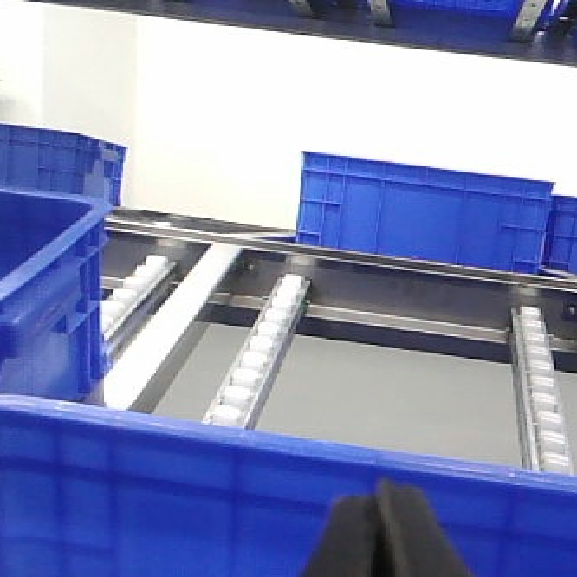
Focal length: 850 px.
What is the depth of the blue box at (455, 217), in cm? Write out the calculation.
Actual size ~ 42.4 cm
Edges: (300, 198), (544, 228)
Size in pixels = sqrt((544 - 300)**2 + (228 - 198)**2) = 246 px
Depth = focal length * actual size / size in pixels = 850 * 42.4 / 246 = 146.5 cm
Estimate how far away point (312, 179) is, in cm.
147.0
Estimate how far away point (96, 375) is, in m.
0.76
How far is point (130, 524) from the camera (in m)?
0.45
